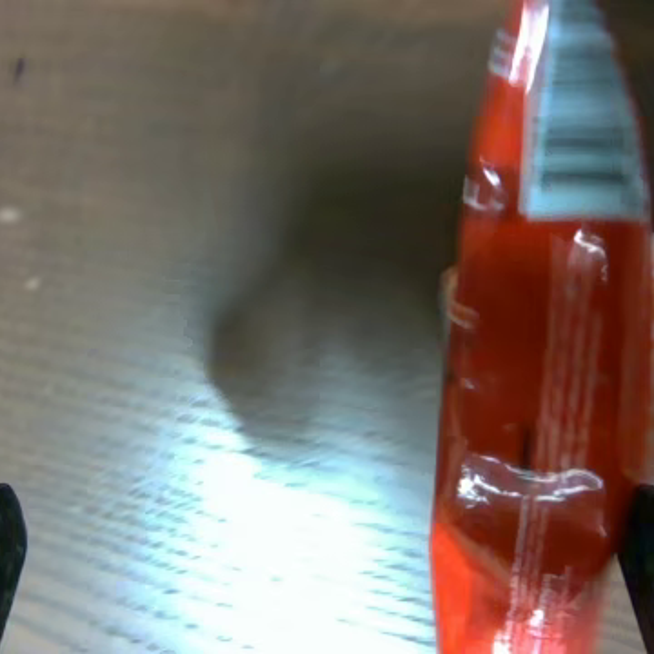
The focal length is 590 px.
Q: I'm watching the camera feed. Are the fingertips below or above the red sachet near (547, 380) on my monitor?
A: below
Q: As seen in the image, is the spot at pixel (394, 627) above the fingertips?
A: no
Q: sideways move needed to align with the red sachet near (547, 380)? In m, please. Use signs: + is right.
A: 0.034
